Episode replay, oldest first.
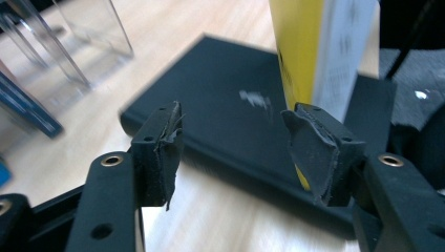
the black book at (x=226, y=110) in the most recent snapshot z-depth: 19.8cm.
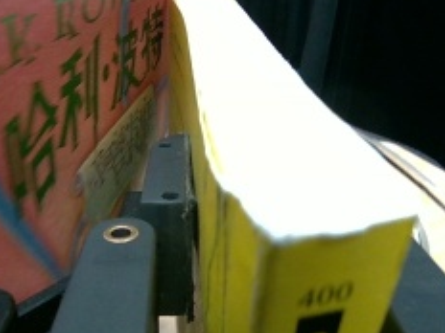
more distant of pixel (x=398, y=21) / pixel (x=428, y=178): Pixel (x=398, y=21).
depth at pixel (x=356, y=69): 135.5cm.
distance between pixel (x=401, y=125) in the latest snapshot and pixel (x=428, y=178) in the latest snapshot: 96.2cm.
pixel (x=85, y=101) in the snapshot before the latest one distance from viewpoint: 27.9cm.
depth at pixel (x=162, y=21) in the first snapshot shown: 39.4cm.
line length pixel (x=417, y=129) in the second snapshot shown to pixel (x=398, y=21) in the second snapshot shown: 32.2cm.
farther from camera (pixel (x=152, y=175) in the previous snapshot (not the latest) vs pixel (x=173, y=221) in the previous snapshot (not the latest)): Pixel (x=173, y=221) in the previous snapshot (not the latest).
